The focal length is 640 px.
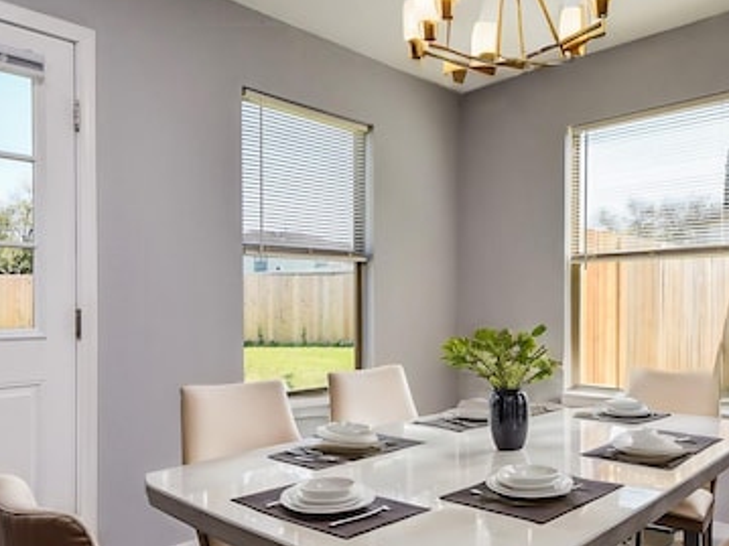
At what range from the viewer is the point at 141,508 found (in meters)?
2.62

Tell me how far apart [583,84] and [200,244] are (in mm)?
2454

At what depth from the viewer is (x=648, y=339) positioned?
3.73 m

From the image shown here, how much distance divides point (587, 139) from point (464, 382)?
173 centimetres

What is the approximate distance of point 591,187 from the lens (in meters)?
3.95

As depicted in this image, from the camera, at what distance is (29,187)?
2360 millimetres

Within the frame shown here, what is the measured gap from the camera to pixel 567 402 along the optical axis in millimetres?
3885

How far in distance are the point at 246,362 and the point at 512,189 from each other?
6.86ft

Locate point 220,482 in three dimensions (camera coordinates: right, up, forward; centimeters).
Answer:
(-35, -50, 148)

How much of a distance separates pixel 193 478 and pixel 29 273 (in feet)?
4.29

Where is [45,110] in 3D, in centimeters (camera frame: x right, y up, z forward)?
(-123, 63, 239)

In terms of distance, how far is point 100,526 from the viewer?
8.11ft

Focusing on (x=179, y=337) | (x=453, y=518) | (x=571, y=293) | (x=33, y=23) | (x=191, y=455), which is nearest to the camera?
(x=453, y=518)

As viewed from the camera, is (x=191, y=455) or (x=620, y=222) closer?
(x=191, y=455)

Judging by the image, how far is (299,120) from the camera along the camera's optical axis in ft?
11.6

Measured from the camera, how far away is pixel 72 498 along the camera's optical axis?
2.40m

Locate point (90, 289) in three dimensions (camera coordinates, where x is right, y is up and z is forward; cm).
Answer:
(-111, -7, 248)

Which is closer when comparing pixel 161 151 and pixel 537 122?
pixel 161 151

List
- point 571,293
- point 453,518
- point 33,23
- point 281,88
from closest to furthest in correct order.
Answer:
point 453,518
point 33,23
point 281,88
point 571,293

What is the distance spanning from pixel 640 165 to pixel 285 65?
205 cm

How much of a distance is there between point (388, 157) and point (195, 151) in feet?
4.71

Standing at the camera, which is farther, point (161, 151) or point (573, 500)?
point (161, 151)

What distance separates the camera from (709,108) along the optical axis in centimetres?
353
